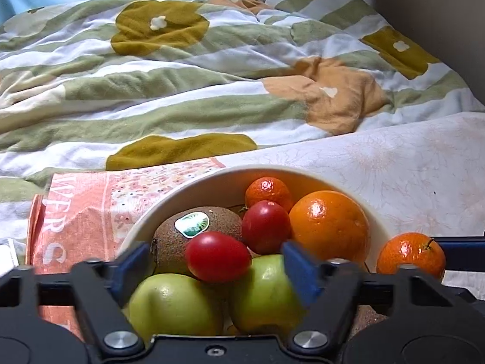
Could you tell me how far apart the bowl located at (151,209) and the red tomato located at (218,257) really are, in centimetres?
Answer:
7.3 cm
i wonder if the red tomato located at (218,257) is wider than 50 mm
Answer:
no
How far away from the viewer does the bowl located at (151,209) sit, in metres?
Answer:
0.218 m
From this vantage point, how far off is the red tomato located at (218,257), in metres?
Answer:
0.164 m
